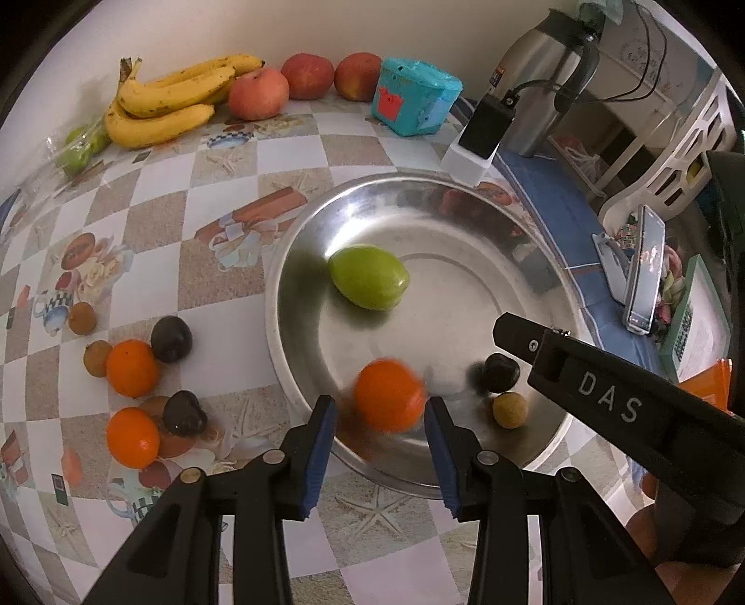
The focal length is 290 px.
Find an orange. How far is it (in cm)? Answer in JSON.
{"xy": [389, 393], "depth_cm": 13.8}
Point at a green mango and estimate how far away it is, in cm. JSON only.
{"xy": [366, 272], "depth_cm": 16.6}
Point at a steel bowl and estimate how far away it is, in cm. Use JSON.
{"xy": [474, 265], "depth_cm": 22.9}
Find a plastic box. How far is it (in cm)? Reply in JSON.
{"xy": [415, 95], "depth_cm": 23.0}
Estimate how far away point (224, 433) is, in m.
0.144
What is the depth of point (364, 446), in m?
0.142
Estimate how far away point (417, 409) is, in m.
0.142
